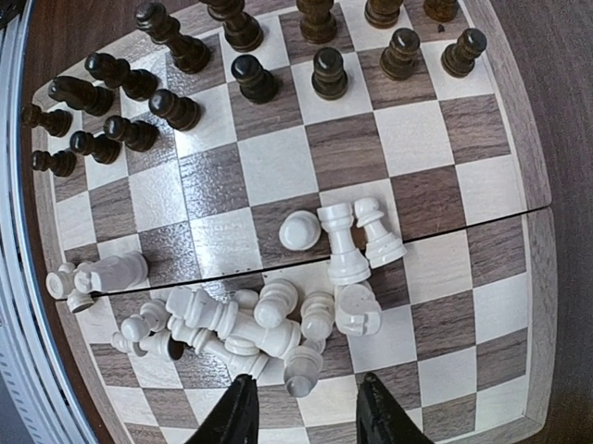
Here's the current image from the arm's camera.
How far must I push the gripper forward so the fingertips line up with the board located at (279, 166)?
69 millimetres.
Work out how much the end effector should move sideways and vertically to point at the board located at (279, 166).
Left by 11 millimetres, then up by 54 millimetres.
